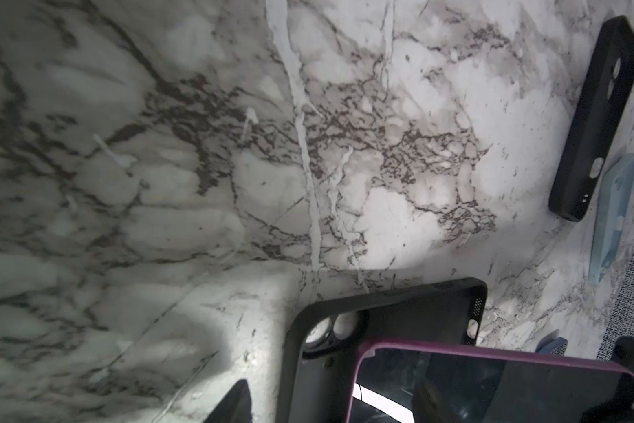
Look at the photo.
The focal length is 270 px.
In a left-to-right scan of the image, is the light blue case seen at (x=618, y=178) met before or after the midpoint?

after

If the light blue case seen at (x=618, y=178) were pushed a little toward the right edge of the frame, would it get farther from the centre?

yes

